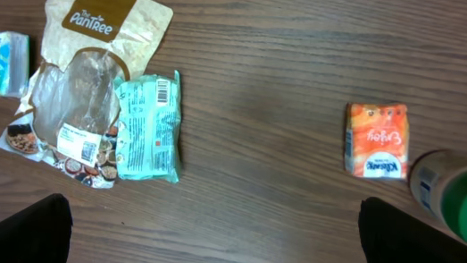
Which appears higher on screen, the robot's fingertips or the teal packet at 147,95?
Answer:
the teal packet at 147,95
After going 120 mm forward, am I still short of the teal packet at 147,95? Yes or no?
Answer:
yes
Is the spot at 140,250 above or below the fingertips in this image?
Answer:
below
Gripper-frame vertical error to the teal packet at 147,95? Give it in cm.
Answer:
5.4 cm down
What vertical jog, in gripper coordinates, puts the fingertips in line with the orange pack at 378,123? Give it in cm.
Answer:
6.3 cm down
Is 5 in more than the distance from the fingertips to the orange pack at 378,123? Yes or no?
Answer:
no
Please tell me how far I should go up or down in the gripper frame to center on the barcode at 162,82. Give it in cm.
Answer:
4.1 cm down
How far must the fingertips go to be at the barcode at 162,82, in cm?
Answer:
24.5 cm
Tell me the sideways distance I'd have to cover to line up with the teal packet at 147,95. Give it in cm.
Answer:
8.4 cm left
